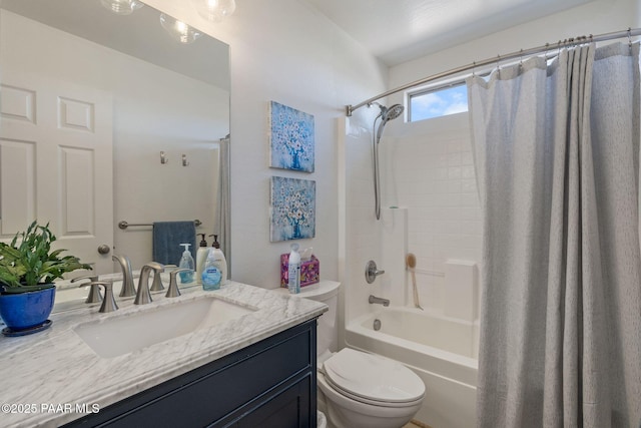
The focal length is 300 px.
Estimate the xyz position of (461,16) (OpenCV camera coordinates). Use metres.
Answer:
(0.96, -1.35, 2.04)

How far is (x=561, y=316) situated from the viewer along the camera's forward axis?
1.31 meters

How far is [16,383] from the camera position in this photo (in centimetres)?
59

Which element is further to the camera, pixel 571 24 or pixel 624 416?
pixel 571 24

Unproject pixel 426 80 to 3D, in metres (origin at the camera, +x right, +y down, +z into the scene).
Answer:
(0.66, -0.83, 1.86)

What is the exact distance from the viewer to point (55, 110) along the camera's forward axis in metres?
0.99

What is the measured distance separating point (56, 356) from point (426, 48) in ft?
9.36

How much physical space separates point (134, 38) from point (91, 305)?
1030mm

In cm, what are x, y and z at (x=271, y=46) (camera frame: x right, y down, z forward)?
(-28, -95, 169)

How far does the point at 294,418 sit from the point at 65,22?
1.56 m

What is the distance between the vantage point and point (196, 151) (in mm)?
1396

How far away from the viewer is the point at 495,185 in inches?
58.9

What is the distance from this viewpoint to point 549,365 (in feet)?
4.26

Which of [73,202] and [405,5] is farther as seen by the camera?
[405,5]

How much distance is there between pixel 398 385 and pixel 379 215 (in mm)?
1394

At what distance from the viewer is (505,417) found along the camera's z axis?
4.66 feet

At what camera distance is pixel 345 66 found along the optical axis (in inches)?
88.0

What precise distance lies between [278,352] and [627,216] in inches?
57.6

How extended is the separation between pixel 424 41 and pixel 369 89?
0.54 meters

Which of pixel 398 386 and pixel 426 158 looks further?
pixel 426 158

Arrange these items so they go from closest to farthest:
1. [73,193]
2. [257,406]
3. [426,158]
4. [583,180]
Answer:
[257,406] < [73,193] < [583,180] < [426,158]

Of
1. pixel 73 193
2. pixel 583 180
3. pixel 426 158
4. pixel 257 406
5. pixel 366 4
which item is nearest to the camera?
pixel 257 406

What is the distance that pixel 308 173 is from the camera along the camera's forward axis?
194cm
